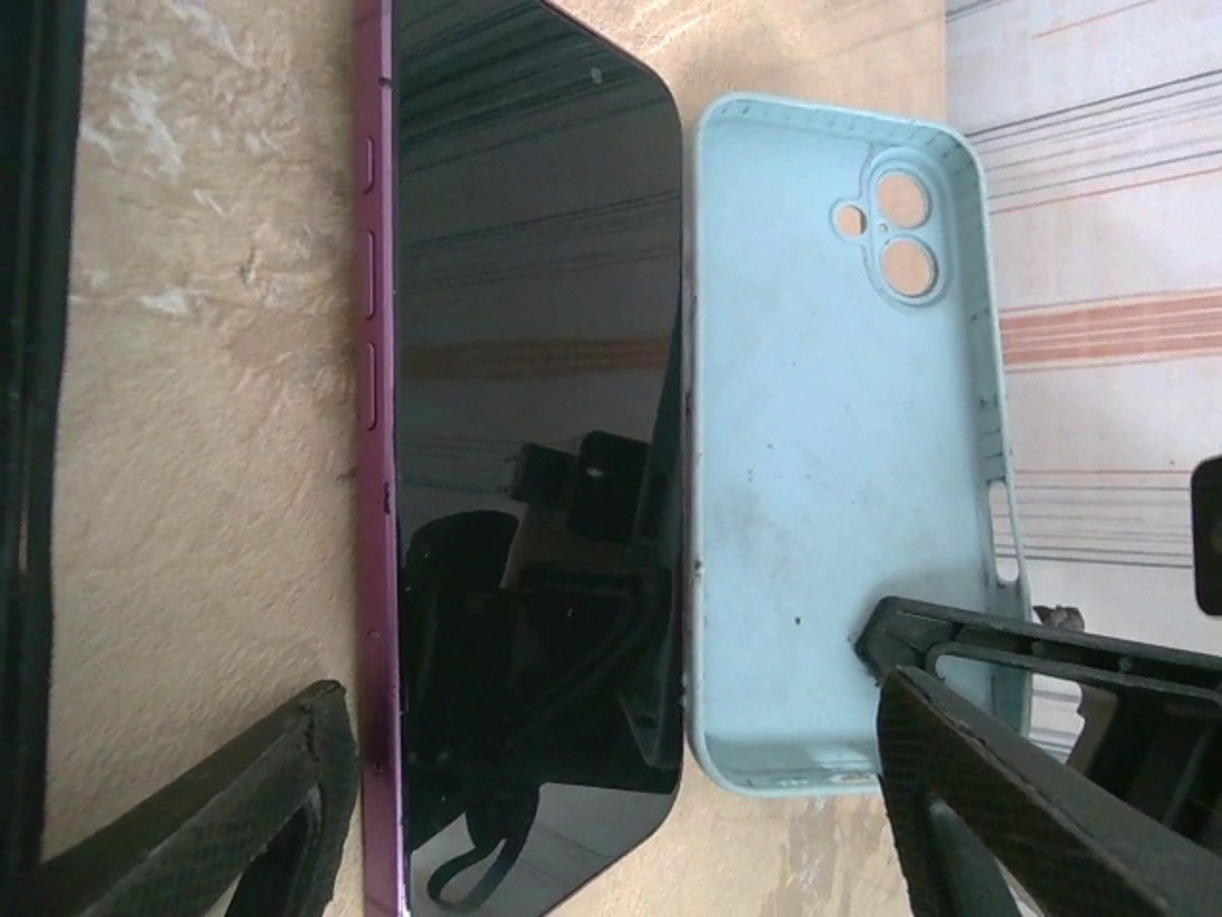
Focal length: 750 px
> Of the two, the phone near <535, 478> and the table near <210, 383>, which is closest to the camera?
table
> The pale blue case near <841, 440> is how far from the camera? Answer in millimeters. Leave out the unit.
171
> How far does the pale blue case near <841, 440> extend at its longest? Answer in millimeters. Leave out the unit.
155
